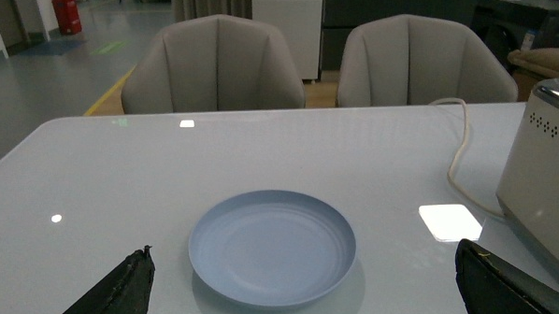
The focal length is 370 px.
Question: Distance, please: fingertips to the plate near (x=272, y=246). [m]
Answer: About 0.377 metres.

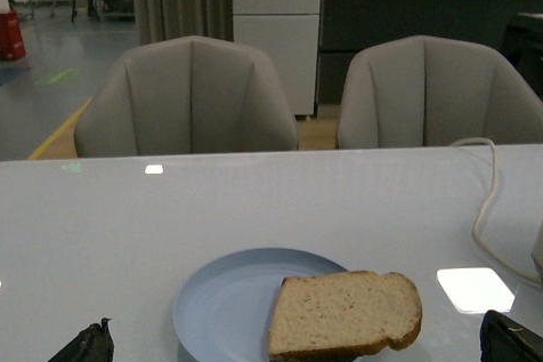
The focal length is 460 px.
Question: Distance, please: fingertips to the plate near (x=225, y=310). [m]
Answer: About 0.389 metres.

